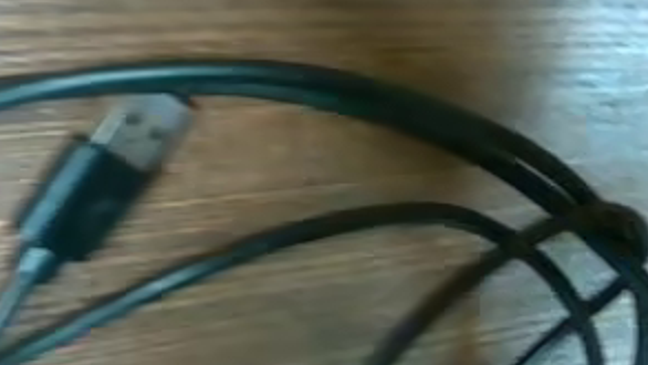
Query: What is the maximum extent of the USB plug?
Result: 3.2 centimetres
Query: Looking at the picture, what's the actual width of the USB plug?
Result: 1.3 centimetres
